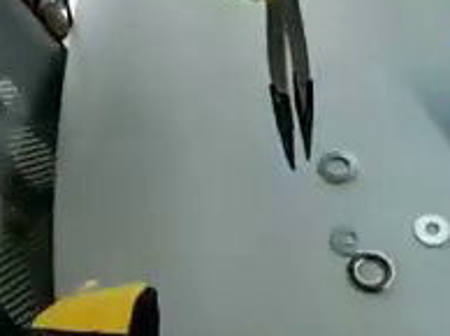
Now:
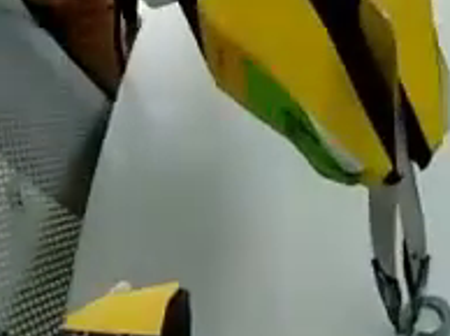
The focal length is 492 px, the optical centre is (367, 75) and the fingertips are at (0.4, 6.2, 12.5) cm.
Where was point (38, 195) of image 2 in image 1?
[11, 126]
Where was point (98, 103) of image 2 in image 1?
[50, 46]
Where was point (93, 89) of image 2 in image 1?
[45, 34]
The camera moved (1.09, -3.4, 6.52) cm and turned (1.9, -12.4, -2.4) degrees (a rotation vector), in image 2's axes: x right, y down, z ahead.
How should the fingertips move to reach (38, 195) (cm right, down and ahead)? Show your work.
Same point in image 1: (11, 126)
Lens distortion: too large to triangulate
Depth by eye ≈ 19.3 cm
Right of the camera ≈ -15.8 cm
Down from the camera ≈ 5.8 cm
Offset = (right, down, depth) - fingertips = (-15.8, 5.8, 19.3) - (0.4, 6.2, 12.5) = (-16.2, -0.4, 6.8) cm
Is that point where the fingertips would close? no
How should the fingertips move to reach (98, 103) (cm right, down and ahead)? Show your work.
Same point in image 1: (50, 46)
Lens distortion: too large to triangulate
Depth by eye ≈ 25.6 cm
Right of the camera ≈ -15.7 cm
Down from the camera ≈ 1.6 cm
Offset = (right, down, depth) - fingertips = (-15.7, 1.6, 25.6) - (0.4, 6.2, 12.5) = (-16.1, -4.6, 13.1) cm
Is that point where the fingertips would close? no
